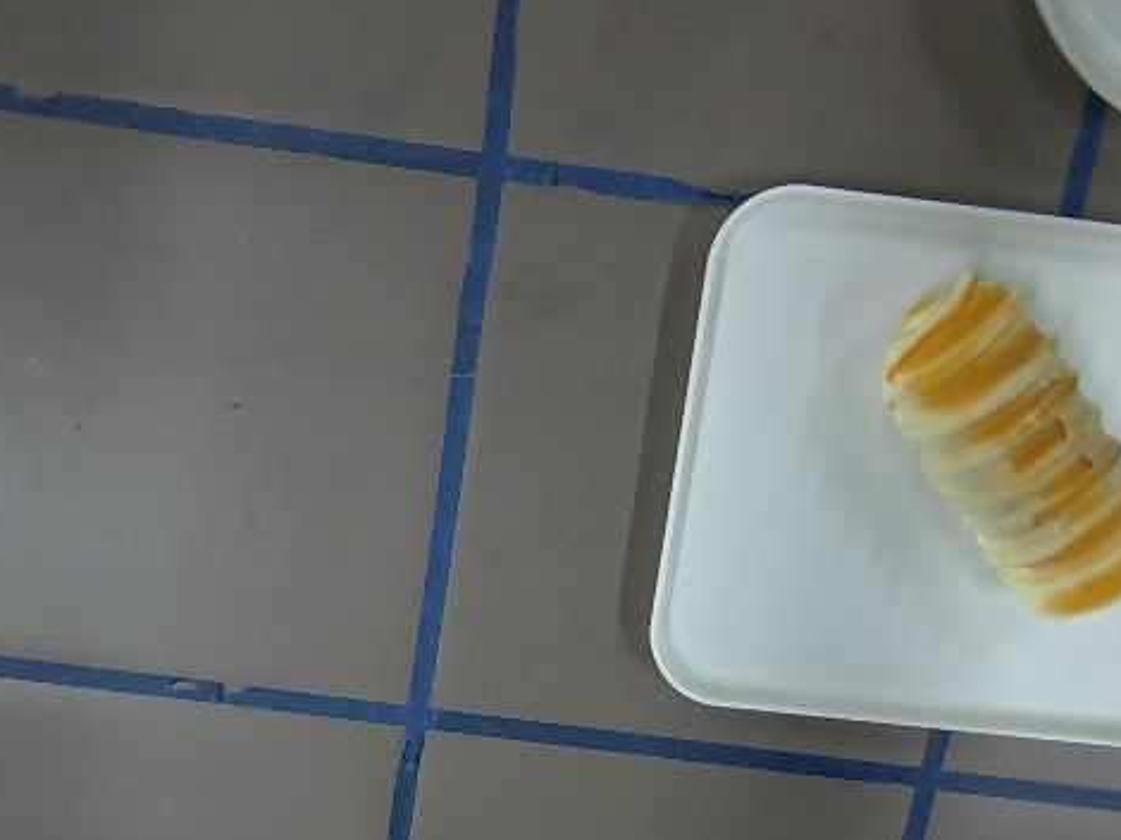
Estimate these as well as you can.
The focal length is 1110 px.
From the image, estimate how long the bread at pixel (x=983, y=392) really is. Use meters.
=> Approx. 0.146 m.
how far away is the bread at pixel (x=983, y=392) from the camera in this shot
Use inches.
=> Approx. 16.8 in.
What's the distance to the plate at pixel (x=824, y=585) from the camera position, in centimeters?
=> Approx. 48.6 cm.
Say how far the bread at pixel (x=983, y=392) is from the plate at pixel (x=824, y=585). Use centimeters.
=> Approx. 10.6 cm.
